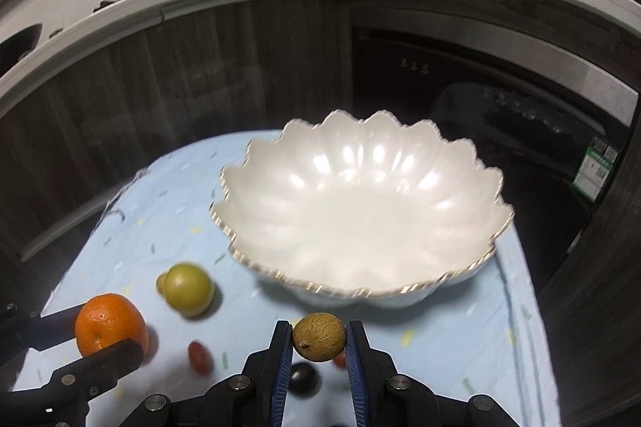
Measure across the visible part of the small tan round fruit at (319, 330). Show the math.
Real span ≈ 2.0 cm
Opposite edges: (319, 312), (319, 362)
Span in the image = 362 - 312 = 50 px
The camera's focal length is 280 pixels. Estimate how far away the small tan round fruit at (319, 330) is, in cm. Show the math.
Depth = focal length * real span / span in the image = 280 * 2.0 / 50 = 11.2 cm
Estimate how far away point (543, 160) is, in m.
0.290
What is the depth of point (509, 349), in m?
0.184
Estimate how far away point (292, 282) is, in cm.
17.7
